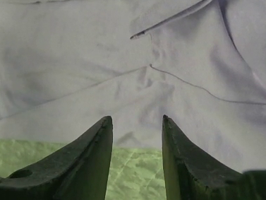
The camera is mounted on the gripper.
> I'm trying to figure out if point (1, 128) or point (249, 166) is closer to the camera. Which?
point (249, 166)
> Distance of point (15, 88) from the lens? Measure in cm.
44.6
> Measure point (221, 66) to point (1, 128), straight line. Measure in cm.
44.4
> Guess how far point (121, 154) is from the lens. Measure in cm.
33.5
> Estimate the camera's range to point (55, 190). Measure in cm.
6.4
